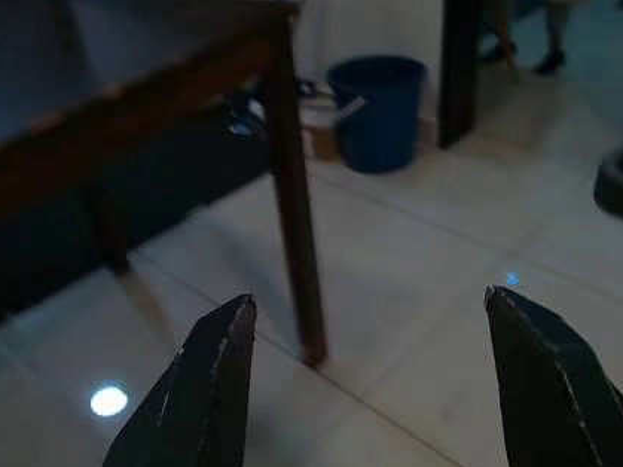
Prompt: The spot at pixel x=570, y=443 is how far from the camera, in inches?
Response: Around 3.0 in

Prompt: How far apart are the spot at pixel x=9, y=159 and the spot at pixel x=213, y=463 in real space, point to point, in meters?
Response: Around 0.519 m

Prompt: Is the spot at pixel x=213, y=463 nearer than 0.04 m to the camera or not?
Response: No

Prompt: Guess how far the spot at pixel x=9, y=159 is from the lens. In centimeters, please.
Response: Around 52.4 cm

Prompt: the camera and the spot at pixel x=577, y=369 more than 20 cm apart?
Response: No

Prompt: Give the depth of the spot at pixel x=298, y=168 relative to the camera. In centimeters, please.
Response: Around 91.7 cm

